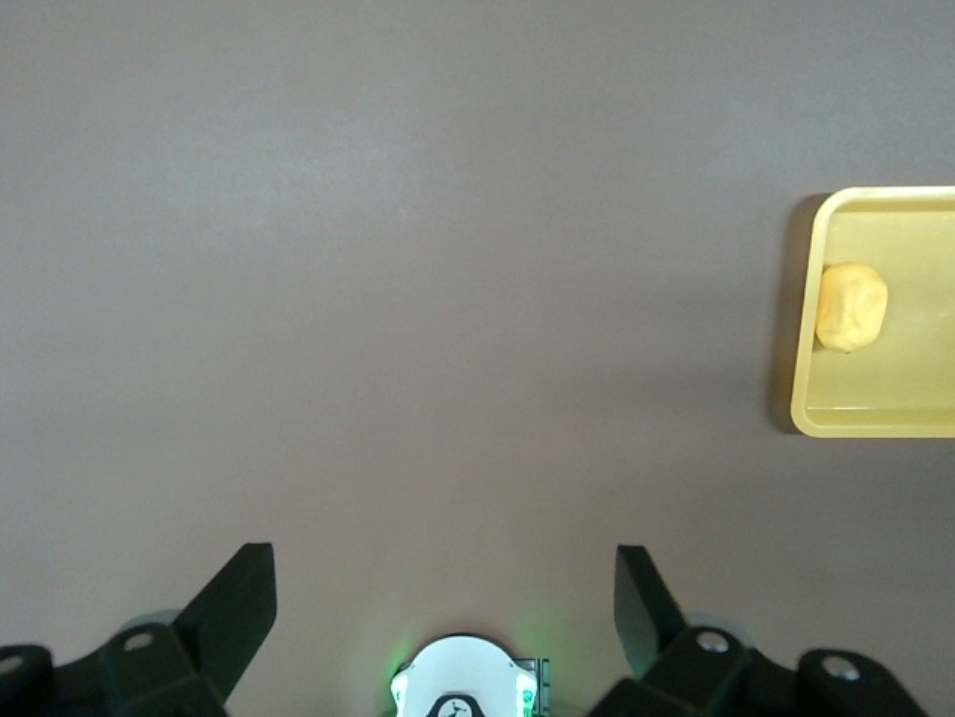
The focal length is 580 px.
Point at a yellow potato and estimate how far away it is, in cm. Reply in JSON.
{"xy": [854, 292], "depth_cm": 57.1}
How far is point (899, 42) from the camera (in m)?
0.550
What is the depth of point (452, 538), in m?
0.695
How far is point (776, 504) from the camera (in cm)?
66.3
